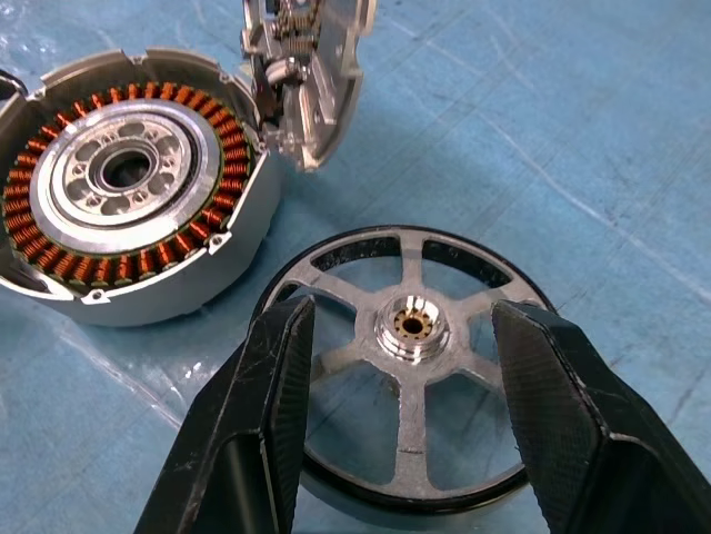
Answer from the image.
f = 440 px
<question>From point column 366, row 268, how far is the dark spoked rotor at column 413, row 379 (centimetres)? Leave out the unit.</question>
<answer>4.9</answer>
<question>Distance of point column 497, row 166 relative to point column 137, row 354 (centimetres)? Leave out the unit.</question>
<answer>14.3</answer>
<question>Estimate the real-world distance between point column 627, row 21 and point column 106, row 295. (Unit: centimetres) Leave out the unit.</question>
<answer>25.1</answer>
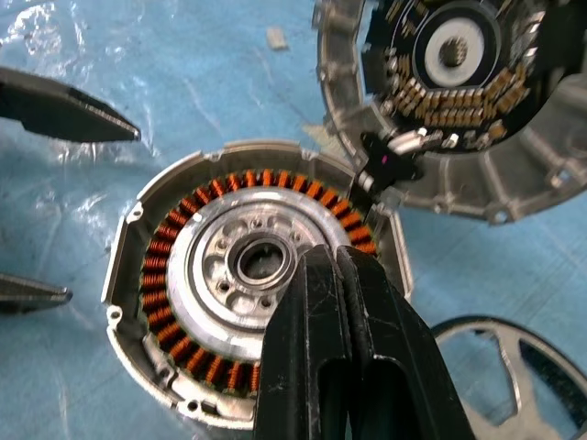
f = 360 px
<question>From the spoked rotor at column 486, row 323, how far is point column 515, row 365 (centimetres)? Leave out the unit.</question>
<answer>1.3</answer>
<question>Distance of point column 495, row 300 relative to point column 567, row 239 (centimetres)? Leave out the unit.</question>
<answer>5.2</answer>
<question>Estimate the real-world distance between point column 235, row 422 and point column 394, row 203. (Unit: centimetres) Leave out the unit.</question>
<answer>7.8</answer>
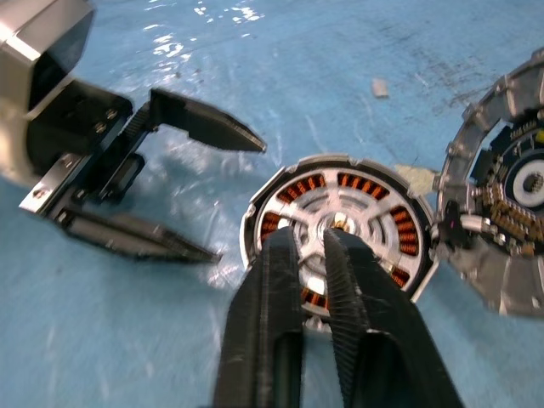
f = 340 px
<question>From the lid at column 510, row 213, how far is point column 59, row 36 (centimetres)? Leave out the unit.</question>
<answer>18.3</answer>
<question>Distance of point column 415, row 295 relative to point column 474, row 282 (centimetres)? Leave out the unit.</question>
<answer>2.4</answer>
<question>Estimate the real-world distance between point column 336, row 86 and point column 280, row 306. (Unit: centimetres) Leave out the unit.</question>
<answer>23.5</answer>
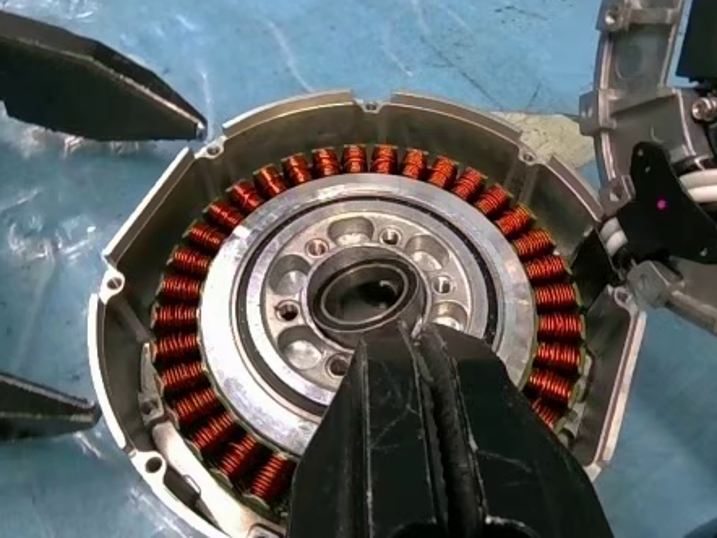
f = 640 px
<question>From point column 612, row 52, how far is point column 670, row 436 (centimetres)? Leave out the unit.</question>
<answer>7.7</answer>
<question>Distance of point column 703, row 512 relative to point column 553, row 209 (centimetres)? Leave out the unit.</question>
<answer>6.5</answer>
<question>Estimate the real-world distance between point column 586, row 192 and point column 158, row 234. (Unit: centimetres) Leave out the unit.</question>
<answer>8.3</answer>
